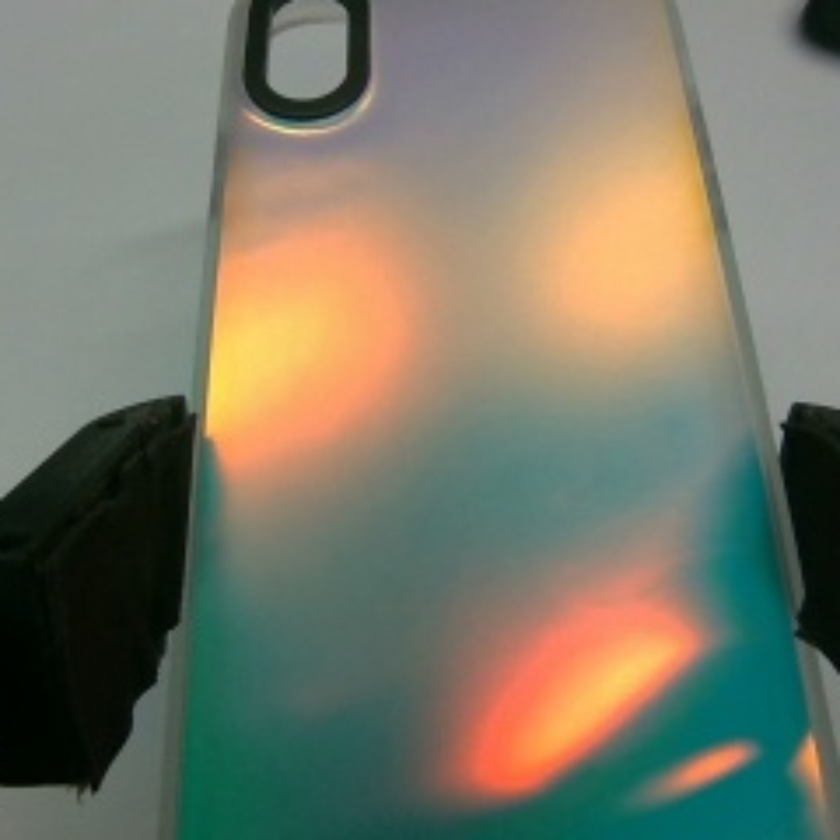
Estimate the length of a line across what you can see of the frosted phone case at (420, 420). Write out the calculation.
Physical size ≈ 6.2 cm
Edge pixels: (204, 420), (757, 420)
Size in the image = 757 - 204 = 553 px
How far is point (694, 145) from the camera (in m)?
0.098
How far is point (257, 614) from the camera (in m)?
0.079
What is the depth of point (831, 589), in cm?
7.9
